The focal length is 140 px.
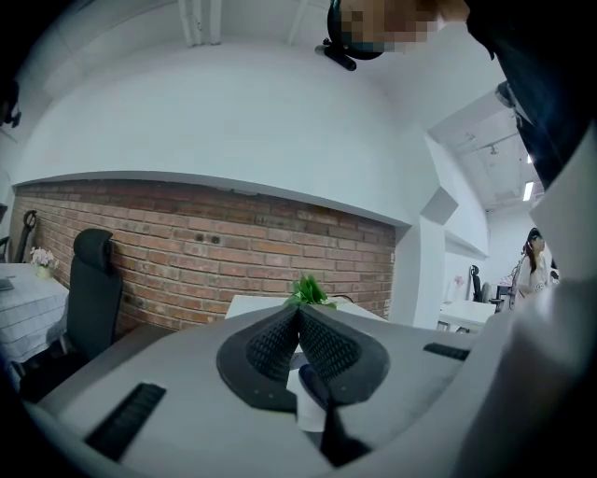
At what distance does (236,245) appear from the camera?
1.839ft

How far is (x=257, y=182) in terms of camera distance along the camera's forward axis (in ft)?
1.564

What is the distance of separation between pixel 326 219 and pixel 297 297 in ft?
1.488

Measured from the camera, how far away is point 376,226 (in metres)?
0.799

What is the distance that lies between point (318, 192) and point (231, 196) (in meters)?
0.372

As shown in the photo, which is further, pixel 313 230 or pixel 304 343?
pixel 313 230

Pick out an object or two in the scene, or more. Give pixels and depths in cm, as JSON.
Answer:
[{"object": "brick wall", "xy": [187, 252], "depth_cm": 49.6}]

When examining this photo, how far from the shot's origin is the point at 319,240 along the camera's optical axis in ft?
2.213

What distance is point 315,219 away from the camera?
2.228ft

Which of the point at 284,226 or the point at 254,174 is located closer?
the point at 254,174

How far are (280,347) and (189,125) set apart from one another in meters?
0.779

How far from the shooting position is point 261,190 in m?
0.535

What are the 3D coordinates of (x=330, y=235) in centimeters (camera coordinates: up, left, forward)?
(0.7, -16.2, 69.5)

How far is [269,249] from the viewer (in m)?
0.599

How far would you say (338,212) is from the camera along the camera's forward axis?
0.723 meters

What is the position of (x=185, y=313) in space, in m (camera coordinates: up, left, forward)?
(-0.323, 0.480, 0.458)

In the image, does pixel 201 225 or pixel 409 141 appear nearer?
pixel 201 225

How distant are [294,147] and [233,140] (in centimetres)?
24.8
